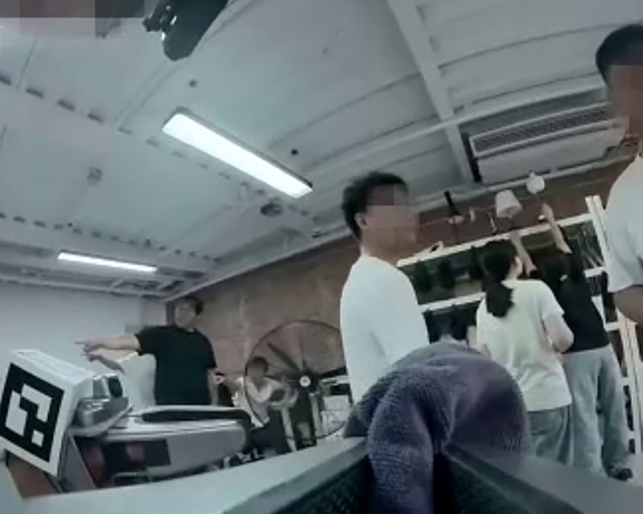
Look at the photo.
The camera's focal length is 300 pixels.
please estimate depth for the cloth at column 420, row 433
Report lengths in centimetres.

8.1

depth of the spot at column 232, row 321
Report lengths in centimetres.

449.8

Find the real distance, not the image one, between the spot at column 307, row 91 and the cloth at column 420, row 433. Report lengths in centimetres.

225.9

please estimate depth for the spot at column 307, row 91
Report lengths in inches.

78.8

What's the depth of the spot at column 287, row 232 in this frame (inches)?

161.2

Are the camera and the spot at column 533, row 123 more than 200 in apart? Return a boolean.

False

